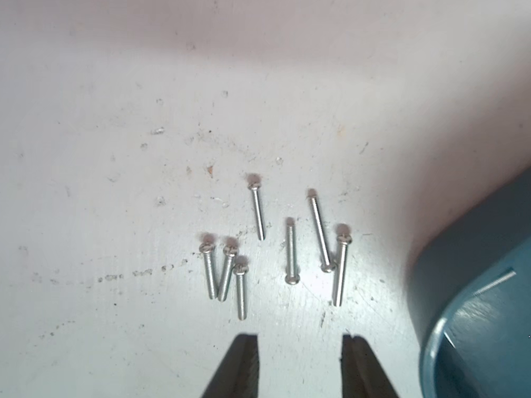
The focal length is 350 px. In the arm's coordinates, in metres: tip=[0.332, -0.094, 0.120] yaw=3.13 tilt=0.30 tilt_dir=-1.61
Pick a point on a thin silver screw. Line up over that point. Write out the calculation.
Thin silver screw: at (343, 237)
Going straight down, the gripper lands at: (295, 213)
Gap right in the image ≈ 0.028 m
Gap up in the image ≈ -0.012 m
Image right, in the arm's axes = (cos(yaw), sin(yaw)) = (cos(3.13), sin(3.13)) = (-1.000, 0.012)
Image up, in the arm's axes = (-sin(yaw), cos(yaw)) = (-0.012, -1.000)
Move = gap right × image right + gap up × image up = 0.028 × (-1.000, 0.012) + (-0.012) × (-0.012, -1.000) = (-0.028, 0.012) m
New position = tip + move = (0.332, -0.094) + (-0.028, 0.012) = (0.304, -0.082) m
Length of the move = √((-0.028)² + 0.012²) = 0.030 m
Already lined up (within 0.02 m)? 0.030 ≥ 0.02, so no
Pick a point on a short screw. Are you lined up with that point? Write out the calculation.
Short screw: at (230, 250)
Going straight down, the gripper lands at: (295, 213)
Gap right in the image ≈ -0.038 m
Gap up in the image ≈ -0.018 m
Image right, in the arm's axes = (cos(yaw), sin(yaw)) = (cos(3.13), sin(3.13)) = (-1.000, 0.012)
Image up, in the arm's axes = (-sin(yaw), cos(yaw)) = (-0.012, -1.000)
Move = gap right × image right + gap up × image up = -0.038 × (-1.000, 0.012) + (-0.018) × (-0.012, -1.000) = (0.038, 0.018) m
New position = tip + move = (0.332, -0.094) + (0.038, 0.018) = (0.370, -0.076) m
Length of the move = √(0.038² + 0.018²) = 0.042 m
Lined up (within 0.02 m)? 0.042 ≥ 0.02, so no
